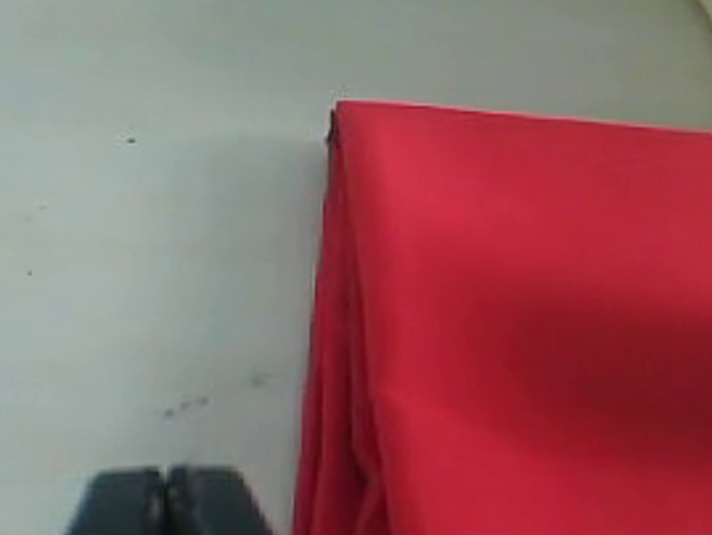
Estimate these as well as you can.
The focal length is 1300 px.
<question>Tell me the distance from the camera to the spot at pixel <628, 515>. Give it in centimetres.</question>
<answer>33.8 cm</answer>
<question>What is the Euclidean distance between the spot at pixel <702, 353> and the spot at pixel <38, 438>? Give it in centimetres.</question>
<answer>18.7 cm</answer>
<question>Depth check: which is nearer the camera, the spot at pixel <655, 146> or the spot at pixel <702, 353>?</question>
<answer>the spot at pixel <702, 353></answer>
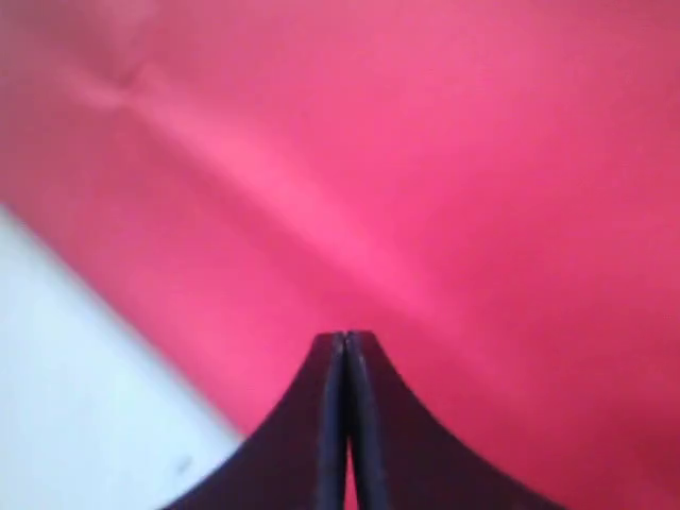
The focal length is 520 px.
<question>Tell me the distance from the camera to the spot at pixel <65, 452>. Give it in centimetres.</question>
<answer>35.9 cm</answer>
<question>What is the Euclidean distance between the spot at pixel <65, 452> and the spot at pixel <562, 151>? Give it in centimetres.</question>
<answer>36.6 cm</answer>
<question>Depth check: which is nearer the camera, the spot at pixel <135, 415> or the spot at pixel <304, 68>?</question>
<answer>the spot at pixel <304, 68></answer>
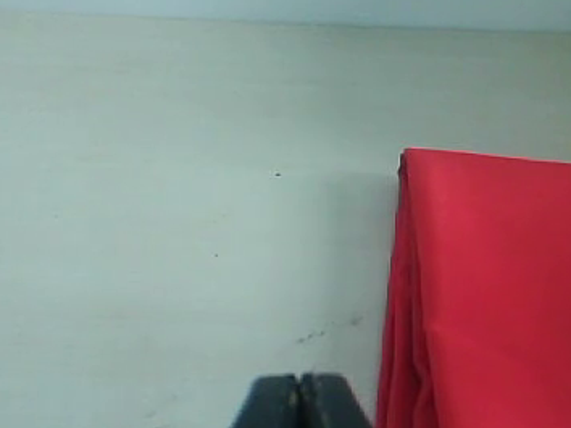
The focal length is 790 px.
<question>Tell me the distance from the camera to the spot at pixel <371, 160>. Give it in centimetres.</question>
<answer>48.5 cm</answer>
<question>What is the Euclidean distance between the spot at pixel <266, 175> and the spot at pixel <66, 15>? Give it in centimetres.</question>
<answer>26.8 cm</answer>
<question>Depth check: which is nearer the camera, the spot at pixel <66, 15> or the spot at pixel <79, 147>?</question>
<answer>the spot at pixel <79, 147></answer>
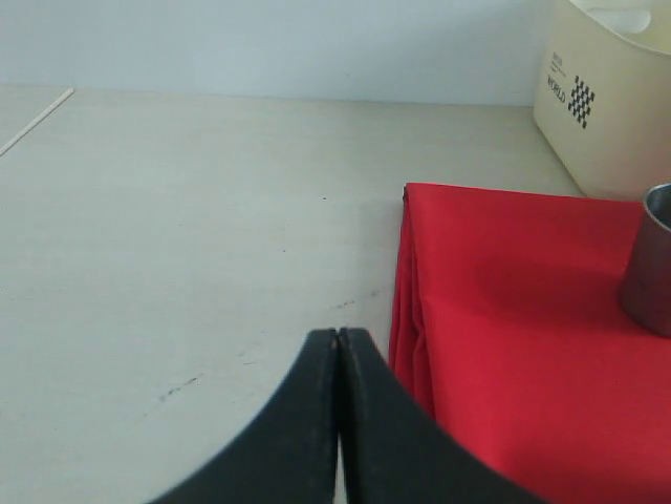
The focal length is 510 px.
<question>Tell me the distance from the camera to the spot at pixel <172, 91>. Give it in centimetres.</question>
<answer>65.3 cm</answer>
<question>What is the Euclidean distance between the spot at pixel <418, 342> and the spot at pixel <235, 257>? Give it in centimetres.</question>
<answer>16.0 cm</answer>
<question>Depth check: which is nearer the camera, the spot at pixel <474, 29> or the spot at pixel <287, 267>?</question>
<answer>the spot at pixel <287, 267></answer>
